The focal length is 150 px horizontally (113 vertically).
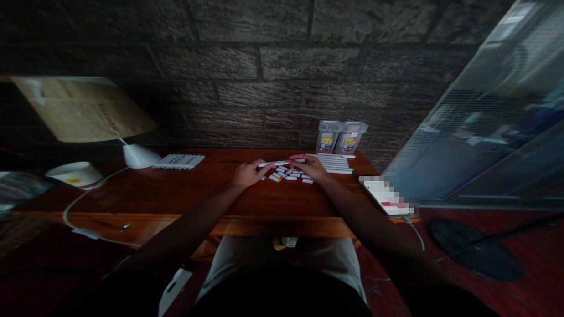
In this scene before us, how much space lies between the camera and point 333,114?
539 mm

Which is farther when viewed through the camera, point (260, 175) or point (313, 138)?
point (313, 138)

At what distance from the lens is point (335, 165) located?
19.83 inches

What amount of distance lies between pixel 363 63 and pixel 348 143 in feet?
1.047

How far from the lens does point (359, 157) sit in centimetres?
57.2

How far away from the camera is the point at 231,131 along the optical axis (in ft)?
2.029

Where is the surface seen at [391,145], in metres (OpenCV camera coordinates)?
(0.484, -0.077, 0.623)

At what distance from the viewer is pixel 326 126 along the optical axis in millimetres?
504

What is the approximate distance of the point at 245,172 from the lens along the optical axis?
39.4cm

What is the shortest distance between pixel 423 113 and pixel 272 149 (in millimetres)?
608

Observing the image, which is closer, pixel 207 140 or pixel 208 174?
pixel 208 174

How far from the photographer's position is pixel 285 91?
1.619ft

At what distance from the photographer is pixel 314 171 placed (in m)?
0.388

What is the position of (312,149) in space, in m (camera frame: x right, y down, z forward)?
(0.136, -0.055, 0.651)

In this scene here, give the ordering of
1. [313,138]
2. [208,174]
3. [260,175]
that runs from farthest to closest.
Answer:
[313,138]
[208,174]
[260,175]

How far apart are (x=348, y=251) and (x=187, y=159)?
660 millimetres

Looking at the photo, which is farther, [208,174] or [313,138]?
[313,138]

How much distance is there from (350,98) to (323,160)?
0.298 metres

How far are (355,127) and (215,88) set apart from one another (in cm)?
50.4

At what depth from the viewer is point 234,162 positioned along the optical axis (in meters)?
0.549

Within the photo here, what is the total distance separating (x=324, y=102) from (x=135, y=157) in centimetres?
68.8

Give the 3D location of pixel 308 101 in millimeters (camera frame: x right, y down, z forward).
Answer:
(94, -266, 514)

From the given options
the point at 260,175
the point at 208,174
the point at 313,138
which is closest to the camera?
the point at 260,175
